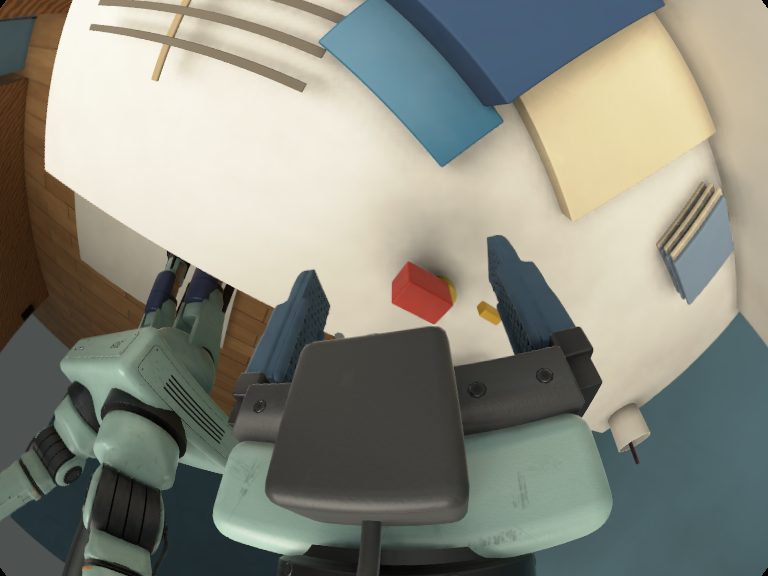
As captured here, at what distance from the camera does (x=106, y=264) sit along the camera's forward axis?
1195 millimetres

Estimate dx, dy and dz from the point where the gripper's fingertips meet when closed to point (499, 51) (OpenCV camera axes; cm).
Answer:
(5.4, -12.4, -4.6)

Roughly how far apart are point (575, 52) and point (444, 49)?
0.281 ft

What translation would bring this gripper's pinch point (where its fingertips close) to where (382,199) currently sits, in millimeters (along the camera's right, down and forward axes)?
(-12, -75, 102)

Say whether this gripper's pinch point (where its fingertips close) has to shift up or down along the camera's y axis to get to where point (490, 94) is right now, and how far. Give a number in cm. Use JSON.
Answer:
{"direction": "up", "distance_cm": 10.9}

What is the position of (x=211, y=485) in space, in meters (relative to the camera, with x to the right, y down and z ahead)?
(-2.664, 3.050, 3.112)

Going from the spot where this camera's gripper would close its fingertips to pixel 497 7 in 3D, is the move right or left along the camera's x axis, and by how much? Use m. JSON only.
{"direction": "right", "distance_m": 0.053}

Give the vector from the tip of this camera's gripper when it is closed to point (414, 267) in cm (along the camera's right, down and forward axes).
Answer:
(1.8, -1.1, 10.6)

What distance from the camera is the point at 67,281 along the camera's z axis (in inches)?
52.71

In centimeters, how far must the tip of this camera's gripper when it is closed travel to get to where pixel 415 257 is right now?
14.1

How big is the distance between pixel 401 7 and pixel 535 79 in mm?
93

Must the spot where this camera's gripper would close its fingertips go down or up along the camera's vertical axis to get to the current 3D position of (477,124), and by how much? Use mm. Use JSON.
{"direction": "up", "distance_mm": 107}

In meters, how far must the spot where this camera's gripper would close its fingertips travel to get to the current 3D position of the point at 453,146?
0.103

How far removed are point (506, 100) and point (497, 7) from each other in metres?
0.060

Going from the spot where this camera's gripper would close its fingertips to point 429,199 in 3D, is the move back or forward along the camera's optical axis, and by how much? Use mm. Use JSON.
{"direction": "forward", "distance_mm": 100}

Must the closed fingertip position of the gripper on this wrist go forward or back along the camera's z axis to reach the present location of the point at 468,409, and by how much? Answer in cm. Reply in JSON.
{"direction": "back", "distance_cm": 9.7}

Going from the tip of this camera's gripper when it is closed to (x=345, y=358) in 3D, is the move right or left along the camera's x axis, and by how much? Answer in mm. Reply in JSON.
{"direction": "left", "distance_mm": 18}

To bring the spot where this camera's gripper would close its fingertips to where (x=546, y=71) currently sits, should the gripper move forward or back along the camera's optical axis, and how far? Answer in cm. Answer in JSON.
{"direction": "back", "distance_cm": 4.2}

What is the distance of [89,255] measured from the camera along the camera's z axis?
3.793ft

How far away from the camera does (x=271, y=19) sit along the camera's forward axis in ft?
0.510
